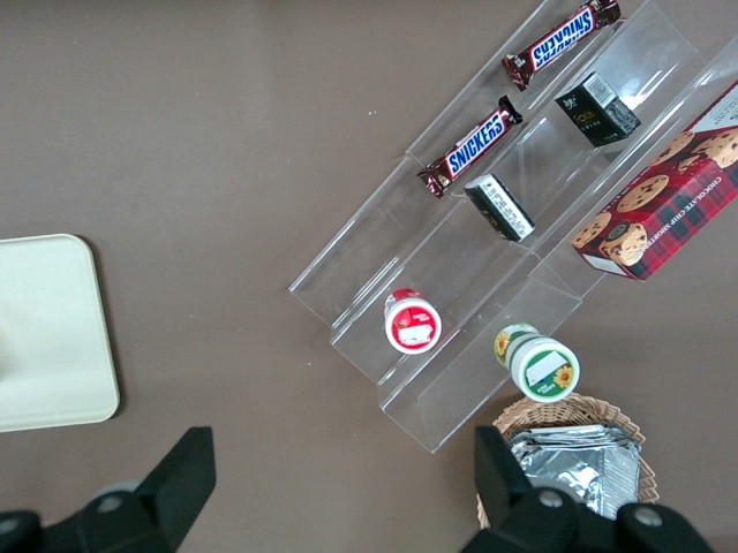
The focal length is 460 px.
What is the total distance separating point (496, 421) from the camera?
63.3cm

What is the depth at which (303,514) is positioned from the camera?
644mm

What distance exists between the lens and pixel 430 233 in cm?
58.7

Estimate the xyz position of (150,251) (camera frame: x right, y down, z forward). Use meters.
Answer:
(-0.287, -0.027, 0.585)

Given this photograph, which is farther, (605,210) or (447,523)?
(447,523)

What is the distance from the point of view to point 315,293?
599 mm

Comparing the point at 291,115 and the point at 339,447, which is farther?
the point at 339,447

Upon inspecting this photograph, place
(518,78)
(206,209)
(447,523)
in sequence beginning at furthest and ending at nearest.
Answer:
(447,523) > (206,209) > (518,78)

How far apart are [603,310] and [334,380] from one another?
369 millimetres

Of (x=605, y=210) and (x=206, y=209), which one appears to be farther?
(x=206, y=209)

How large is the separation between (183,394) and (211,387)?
0.126ft

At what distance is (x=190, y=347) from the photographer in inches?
23.85

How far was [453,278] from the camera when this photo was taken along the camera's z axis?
60.0 centimetres

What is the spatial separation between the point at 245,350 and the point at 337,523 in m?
0.279

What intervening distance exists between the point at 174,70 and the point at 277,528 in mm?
617

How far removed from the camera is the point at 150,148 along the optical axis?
0.564 meters

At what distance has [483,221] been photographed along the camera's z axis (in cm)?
58.8

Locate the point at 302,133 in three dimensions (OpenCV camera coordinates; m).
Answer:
(-0.091, -0.174, 0.567)

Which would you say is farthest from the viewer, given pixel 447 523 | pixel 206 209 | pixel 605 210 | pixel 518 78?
pixel 447 523

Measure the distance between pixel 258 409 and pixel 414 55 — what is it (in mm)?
498

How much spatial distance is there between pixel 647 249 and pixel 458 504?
46.6 cm

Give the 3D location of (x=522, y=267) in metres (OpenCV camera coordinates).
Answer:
(0.162, -0.006, 0.505)

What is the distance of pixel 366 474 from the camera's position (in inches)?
25.09
